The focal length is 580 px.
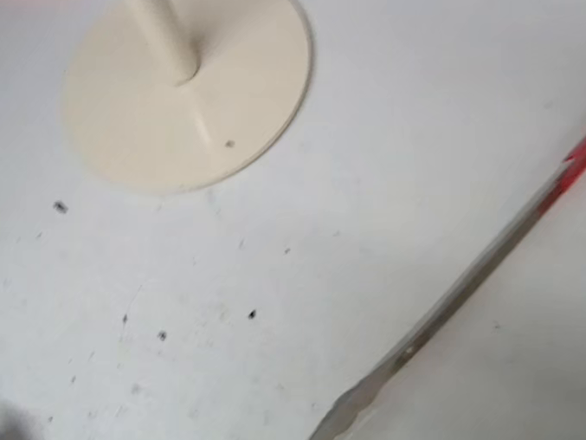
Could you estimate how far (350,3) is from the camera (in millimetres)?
334

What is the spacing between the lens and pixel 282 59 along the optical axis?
31.9cm

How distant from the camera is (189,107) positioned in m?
0.317

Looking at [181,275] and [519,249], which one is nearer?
[519,249]

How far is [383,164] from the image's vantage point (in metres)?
0.285

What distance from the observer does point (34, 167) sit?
1.062 ft

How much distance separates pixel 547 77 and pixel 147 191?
0.665 feet

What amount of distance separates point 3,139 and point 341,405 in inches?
9.30

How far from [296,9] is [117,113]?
4.33 inches

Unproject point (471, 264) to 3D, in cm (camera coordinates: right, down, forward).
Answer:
(7.8, 1.9, 25.1)

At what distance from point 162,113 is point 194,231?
6.8 centimetres

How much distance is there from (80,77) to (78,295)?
12.3 cm

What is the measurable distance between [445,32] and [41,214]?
22.6 centimetres

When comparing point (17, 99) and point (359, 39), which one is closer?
point (359, 39)

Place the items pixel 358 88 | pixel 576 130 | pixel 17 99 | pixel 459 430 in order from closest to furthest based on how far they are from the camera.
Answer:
pixel 459 430, pixel 576 130, pixel 358 88, pixel 17 99

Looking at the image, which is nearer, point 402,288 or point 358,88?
point 402,288

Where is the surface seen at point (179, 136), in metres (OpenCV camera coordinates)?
(-0.058, -0.038, 0.310)

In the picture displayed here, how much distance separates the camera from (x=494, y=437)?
219 mm

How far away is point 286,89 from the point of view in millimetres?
310

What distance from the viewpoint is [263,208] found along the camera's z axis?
0.939 feet

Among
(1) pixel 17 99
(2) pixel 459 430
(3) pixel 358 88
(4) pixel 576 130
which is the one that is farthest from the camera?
(1) pixel 17 99

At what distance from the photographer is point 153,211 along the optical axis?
0.296 meters

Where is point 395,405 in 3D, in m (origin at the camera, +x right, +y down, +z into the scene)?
(0.042, 0.072, 0.232)
